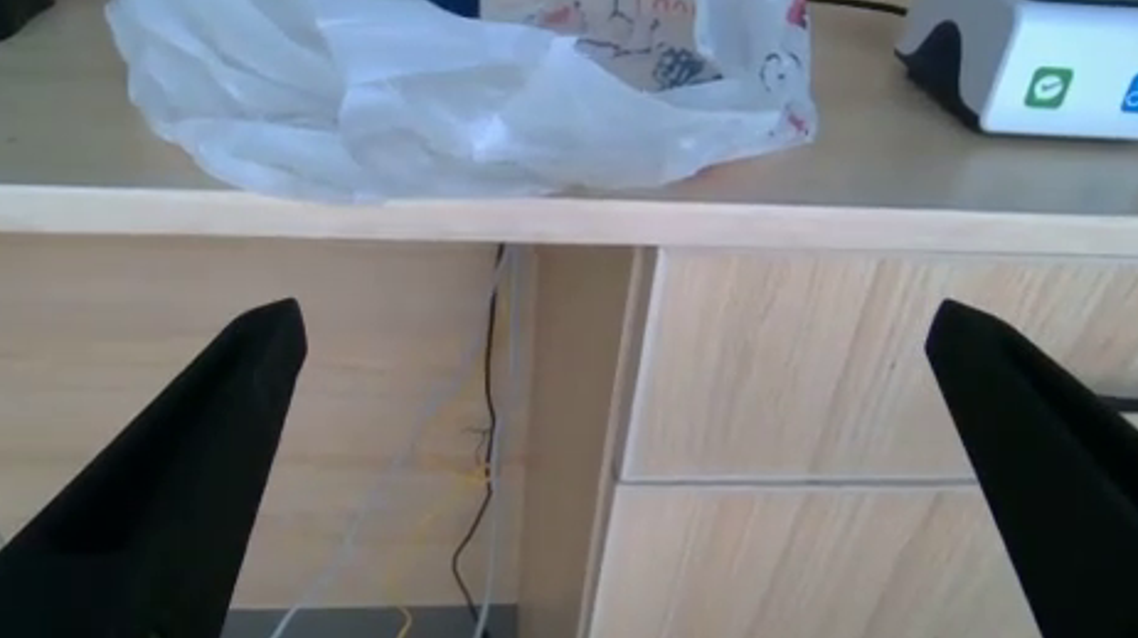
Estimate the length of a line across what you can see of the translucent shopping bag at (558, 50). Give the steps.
Physical size ~ 28.9 cm
Endpoints: (119, 50), (811, 50)
Size in the image = 811 - 119 = 692 px
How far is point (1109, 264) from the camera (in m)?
0.301
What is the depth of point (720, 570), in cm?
41.9
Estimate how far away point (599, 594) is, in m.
0.436
